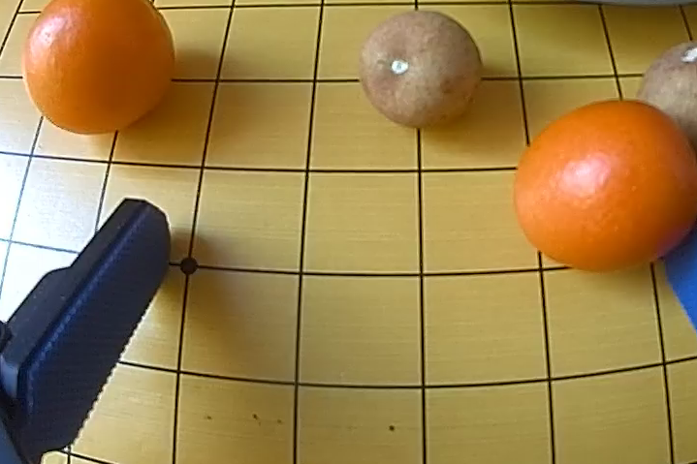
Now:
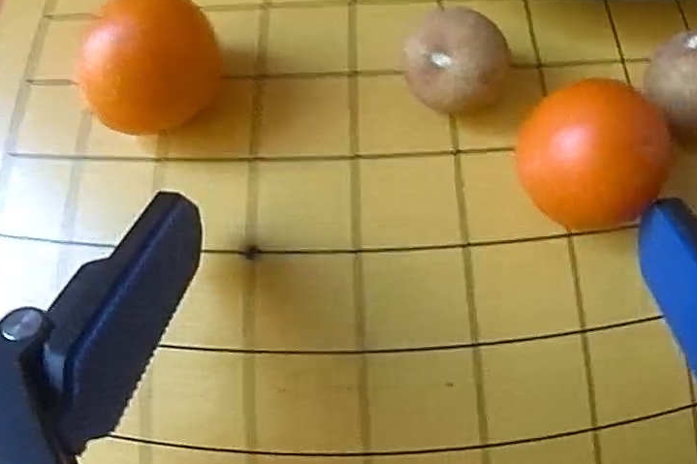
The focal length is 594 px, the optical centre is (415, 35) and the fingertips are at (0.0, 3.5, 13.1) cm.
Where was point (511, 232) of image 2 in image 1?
[472, 262]
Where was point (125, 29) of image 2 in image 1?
[70, 22]
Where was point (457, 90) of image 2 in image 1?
[417, 101]
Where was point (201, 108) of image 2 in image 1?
[149, 110]
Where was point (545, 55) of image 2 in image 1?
[526, 66]
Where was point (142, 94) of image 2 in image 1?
[84, 90]
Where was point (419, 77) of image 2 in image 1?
[376, 86]
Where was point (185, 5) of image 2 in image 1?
[137, 1]
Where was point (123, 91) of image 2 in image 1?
[65, 86]
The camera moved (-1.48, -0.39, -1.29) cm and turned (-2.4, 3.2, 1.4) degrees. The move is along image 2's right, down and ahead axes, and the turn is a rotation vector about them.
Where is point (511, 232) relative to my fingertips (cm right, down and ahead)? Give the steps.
Same point in image 1: (472, 262)
Lens distortion: small
Corrected for the turn = (472, 262) rotated by (2.4, -3.2, -1.4) degrees = (443, 232)
Parallax in x = 443 − 511 = -68 px
Pixels from centre = 443 − 415 = 28 px
Depth = (focal length × move right − pixels from centre × move ahead) ÷ parallax = (594 × (-1.48) − 28 × (-1.29)) ÷ (-68) = (-879.12 − (-36.12)) ÷ (-68) = -843 ÷ (-68) = 12.4 cm
Right of the camera ≈ 2.1 cm
Down from the camera ≈ 4.3 cm
Offset = (right, down, depth) − fingertips = (2.1, 4.3, 12.4) − (0.0, 3.5, 13.1) = (2.1, 0.8, -0.7) cm
If I closed now, would that point be between the fingertips? maybe
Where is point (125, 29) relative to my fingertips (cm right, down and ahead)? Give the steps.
Same point in image 1: (70, 22)
Lens distortion: too large to triangulate
Estimated depth ≈ 11.4 cm
Right of the camera ≈ -6.1 cm
Down from the camera ≈ -0.1 cm
Offset = (right, down, depth) − fingertips = (-6.1, -0.1, 11.4) − (0.0, 3.5, 13.1) = (-6.1, -3.6, -1.7) cm
If I closed now, would that point be between the fingertips? no
